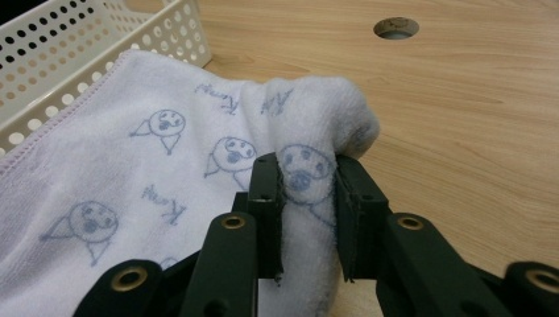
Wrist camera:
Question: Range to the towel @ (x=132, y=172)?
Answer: around 12.3 cm

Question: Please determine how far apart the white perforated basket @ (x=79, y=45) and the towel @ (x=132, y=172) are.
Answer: around 38.0 cm

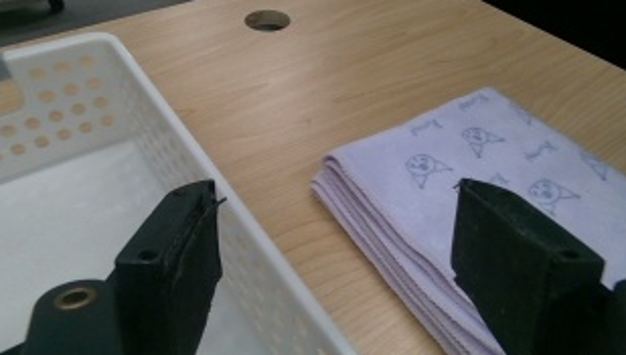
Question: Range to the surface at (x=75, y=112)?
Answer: around 29.4 cm

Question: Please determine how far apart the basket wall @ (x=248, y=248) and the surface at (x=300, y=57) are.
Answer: around 28.1 cm

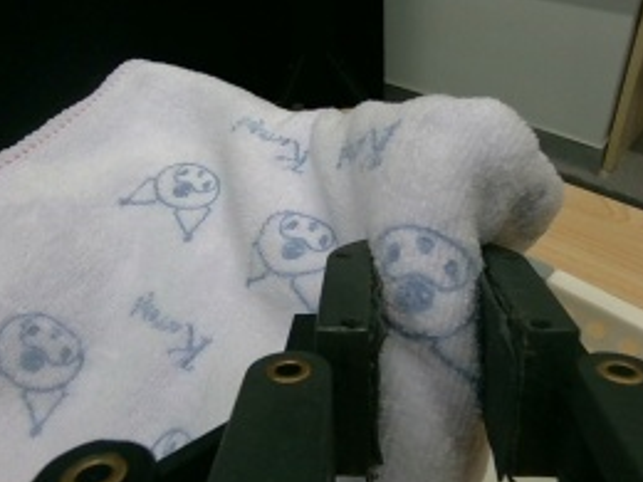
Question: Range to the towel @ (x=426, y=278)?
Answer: around 8.9 cm

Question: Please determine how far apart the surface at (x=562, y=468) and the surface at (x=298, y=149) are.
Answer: around 10.3 cm

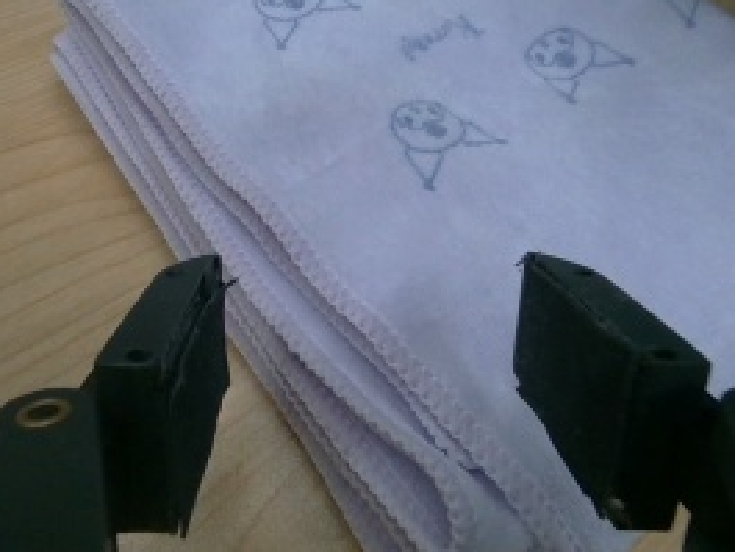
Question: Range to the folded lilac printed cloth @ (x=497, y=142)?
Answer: around 15.5 cm

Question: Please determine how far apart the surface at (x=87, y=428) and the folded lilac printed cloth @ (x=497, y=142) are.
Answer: around 12.4 cm

